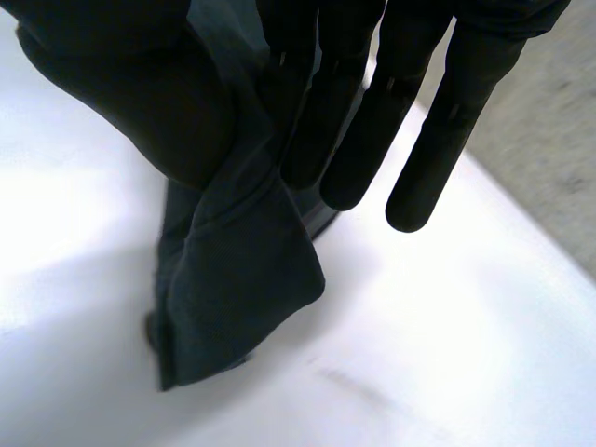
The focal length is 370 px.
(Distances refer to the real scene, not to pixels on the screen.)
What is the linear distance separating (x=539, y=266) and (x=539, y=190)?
0.582 feet

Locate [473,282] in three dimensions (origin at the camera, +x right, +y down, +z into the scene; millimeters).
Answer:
(146, 51, 299)

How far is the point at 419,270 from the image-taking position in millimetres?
267

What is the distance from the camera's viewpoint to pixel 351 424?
0.546 ft

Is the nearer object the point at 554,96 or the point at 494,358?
the point at 494,358

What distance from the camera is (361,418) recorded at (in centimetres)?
17.0

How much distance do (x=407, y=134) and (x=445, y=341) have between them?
305mm

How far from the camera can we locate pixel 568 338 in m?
0.332

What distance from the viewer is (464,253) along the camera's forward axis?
32.4cm

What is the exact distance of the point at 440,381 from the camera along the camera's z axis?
20.4 centimetres

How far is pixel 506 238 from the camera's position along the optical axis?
0.417 metres

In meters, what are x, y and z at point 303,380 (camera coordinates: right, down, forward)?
(0.004, 0.075, 0.171)

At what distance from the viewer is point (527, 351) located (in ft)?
0.902

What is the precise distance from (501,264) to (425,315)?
0.558 ft

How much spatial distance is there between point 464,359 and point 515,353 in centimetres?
6.7

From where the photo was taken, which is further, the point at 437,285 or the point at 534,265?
the point at 534,265

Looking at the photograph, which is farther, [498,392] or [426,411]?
[498,392]
